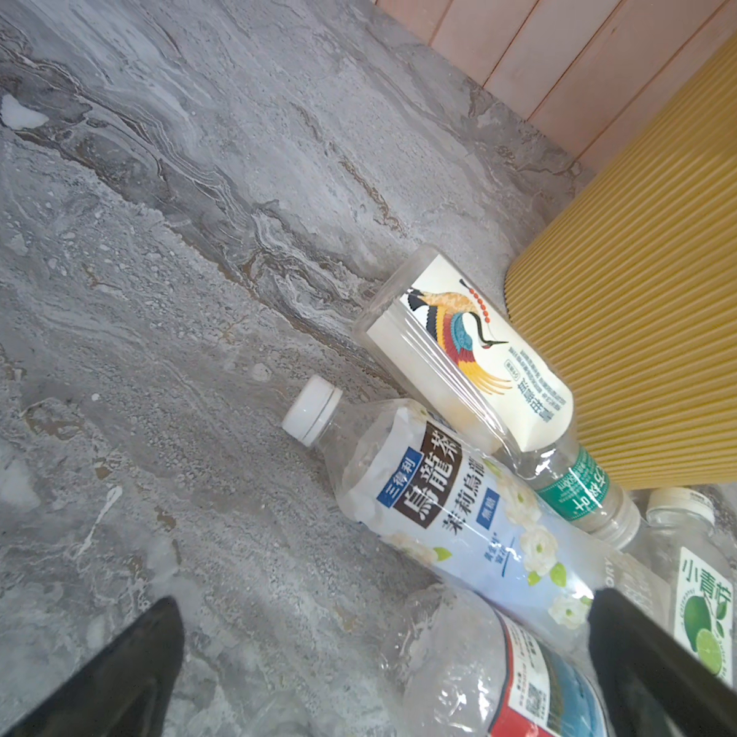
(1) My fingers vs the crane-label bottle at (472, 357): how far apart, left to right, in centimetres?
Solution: That's 4.9 centimetres right.
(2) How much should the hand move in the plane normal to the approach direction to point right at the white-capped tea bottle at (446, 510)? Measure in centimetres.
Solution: Go 2.8 centimetres right and 4.3 centimetres down.
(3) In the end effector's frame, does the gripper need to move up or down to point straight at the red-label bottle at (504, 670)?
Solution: Move down.
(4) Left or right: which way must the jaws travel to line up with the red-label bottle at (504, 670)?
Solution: Right, I think.
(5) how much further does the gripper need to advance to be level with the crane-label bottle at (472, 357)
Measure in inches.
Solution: 5.5 inches ahead.
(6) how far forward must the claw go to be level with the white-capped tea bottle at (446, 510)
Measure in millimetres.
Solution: The white-capped tea bottle at (446, 510): 78 millimetres.
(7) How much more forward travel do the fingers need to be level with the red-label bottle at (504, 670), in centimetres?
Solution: That'd be 3.5 centimetres.
